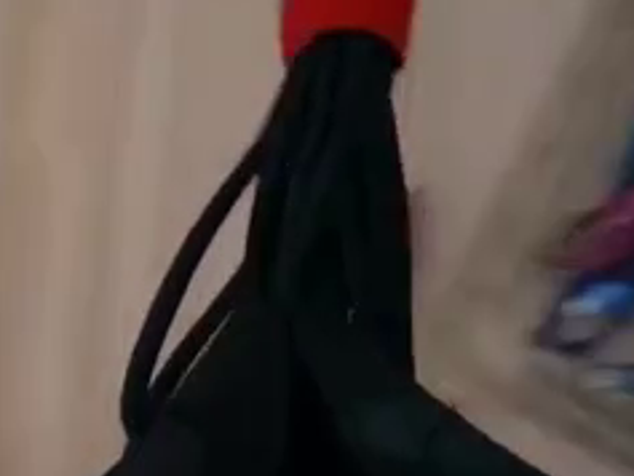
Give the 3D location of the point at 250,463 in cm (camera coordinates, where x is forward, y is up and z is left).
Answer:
(6.7, -1.7, 0.5)

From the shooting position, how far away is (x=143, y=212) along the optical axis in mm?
456

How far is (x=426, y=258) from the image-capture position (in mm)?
425

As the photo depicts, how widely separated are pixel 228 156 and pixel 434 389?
0.155 m

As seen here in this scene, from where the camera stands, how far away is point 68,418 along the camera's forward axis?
0.448 metres

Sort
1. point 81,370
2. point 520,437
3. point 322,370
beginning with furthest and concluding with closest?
point 81,370
point 520,437
point 322,370

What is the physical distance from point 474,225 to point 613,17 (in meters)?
0.119

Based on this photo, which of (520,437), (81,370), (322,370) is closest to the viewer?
(322,370)

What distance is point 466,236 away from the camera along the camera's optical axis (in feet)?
1.389

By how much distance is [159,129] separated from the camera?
0.460 meters

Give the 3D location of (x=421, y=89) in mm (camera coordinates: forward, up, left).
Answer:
(436, 74, -50)

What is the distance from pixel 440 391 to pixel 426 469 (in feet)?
1.168

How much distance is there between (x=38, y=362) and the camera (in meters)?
0.455

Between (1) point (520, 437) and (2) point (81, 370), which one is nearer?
(1) point (520, 437)

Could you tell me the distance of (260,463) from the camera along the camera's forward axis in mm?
67

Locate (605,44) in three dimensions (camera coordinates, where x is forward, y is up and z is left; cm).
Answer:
(42.3, 9.2, -13.5)

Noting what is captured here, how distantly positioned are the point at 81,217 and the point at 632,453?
291 mm

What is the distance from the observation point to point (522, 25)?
0.431 meters

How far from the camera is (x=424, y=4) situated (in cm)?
44.2

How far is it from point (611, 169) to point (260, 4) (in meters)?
0.194

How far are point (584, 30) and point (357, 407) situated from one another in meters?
0.386

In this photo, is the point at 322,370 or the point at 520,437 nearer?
the point at 322,370
